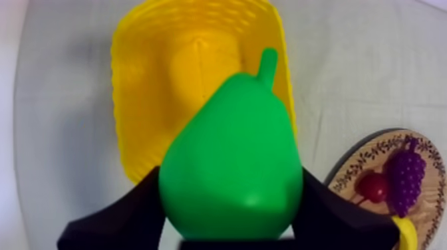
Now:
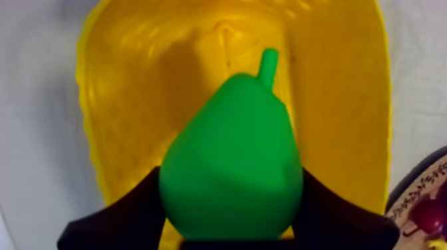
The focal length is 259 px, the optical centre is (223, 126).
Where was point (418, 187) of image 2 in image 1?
[359, 161]
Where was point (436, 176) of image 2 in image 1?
[376, 153]
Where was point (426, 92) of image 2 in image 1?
[360, 87]
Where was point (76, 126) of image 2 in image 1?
[95, 105]
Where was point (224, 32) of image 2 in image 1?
[198, 44]
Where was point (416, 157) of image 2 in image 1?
[356, 139]
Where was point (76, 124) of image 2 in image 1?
[96, 104]
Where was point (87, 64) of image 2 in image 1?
[118, 47]
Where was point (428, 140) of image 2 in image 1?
[367, 125]
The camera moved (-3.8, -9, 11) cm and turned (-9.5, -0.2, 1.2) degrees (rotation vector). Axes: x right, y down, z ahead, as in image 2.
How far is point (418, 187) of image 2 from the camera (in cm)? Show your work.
Same point in image 1: (359, 161)
Lens distortion: too large to triangulate
Depth ≈ 25.7 cm
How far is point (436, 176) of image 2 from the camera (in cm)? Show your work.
Same point in image 1: (376, 153)
Lens distortion: too large to triangulate
Depth ≈ 25.4 cm
